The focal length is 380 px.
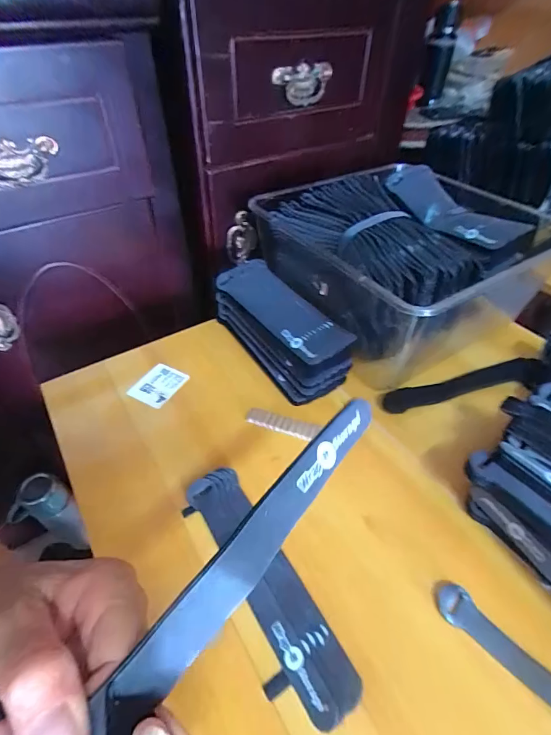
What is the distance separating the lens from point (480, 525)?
1.116 ft

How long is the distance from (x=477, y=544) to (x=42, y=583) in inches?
13.06

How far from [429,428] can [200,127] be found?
1.544 feet

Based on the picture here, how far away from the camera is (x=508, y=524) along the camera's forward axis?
31.4 cm

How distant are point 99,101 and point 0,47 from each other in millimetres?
93

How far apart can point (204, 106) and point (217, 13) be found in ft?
0.456

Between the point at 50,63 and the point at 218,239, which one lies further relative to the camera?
the point at 218,239

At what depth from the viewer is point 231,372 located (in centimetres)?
48.5

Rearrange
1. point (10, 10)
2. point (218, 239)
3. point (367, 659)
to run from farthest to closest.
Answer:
point (218, 239), point (10, 10), point (367, 659)

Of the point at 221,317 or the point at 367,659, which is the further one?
the point at 221,317

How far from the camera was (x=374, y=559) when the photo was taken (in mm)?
320

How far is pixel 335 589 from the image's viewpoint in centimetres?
30.6

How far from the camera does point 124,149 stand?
0.460m

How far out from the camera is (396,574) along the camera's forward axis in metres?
0.312

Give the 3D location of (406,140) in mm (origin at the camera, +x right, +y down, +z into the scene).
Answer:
(396, -688, 1138)

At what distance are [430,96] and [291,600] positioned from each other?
1.513 m

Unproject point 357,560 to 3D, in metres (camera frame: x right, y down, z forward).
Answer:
(0.070, 0.164, 0.319)

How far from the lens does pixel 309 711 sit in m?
0.249

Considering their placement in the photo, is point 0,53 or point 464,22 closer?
point 0,53

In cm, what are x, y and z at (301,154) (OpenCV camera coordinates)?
(4.1, -33.7, 59.3)

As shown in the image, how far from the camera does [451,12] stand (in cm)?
115.3

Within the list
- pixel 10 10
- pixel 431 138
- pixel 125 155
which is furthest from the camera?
pixel 431 138

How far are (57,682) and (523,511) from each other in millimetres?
329
